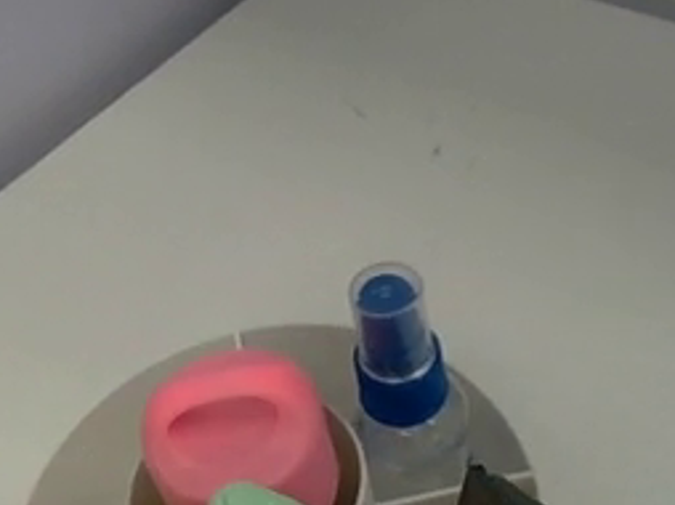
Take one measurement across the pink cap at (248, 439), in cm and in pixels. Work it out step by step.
Real size ≈ 4.0 cm
Endpoints: (143, 457), (324, 427)
Size in pixels = √((324 - 143)² + (457 - 427)²) = 183 px
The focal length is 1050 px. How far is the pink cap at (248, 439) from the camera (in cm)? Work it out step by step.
Distance from the camera = focal length · real size / size in pixels = 1050 · 4.0 / 183 = 23.0 cm
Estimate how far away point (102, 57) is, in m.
0.57
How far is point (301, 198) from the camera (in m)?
0.49
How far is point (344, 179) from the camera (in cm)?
49.4
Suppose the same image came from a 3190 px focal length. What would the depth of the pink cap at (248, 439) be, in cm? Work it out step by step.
Distance from the camera = focal length · real size / size in pixels = 3190 · 4.0 / 183 = 69.7 cm
